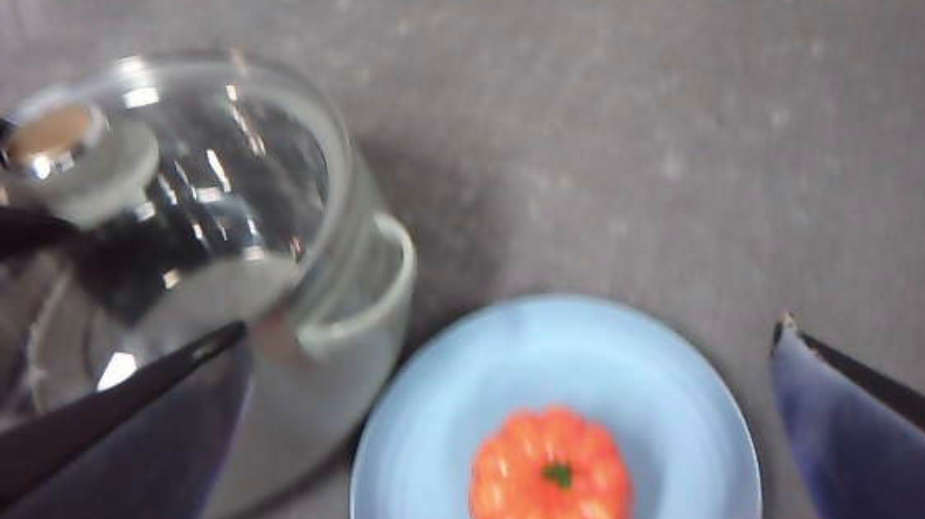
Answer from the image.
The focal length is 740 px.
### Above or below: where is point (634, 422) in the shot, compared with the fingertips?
Below

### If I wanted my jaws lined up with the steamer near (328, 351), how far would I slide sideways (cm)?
Left by 8 cm

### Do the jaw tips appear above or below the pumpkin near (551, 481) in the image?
Above

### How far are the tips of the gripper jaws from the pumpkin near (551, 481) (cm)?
Approx. 22 cm

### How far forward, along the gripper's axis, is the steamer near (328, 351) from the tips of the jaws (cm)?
Approx. 17 cm

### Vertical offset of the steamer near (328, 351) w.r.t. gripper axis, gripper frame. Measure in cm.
Down by 11 cm

